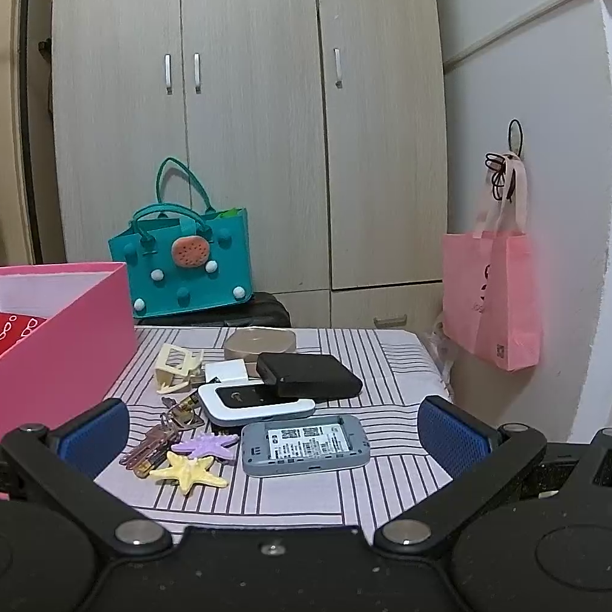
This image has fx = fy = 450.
Reply with right or left: which side of the teal felt bag at pixel <185, 259> is the black case at pixel <316, 377> on in the image?
Right

left or right: which way does the yellow starfish go to reach the black case at pixel <316, 377>?
Right

Using the black case at pixel <316, 377> as the anchor, which vertical direction in the image is the teal felt bag at pixel <185, 259>? Answer up or down.
Up

The black case at pixel <316, 377> is fixed in place. Closer to the camera or farther from it: which way does the teal felt bag at pixel <185, 259> have to go to reach it?
Closer

i want the teal felt bag at pixel <185, 259> where the black suitcase at pixel <263, 311> is. how far left/right, up/down and forward/back in camera terms? No need to be exact.
6 inches to the right / 4 inches down / 4 inches forward

to bring the black suitcase at pixel <263, 311> to the yellow starfish, closer to camera or farther from camera?
Closer

Which vertical direction in the frame gets the yellow starfish over to the black suitcase at pixel <263, 311>?
Up

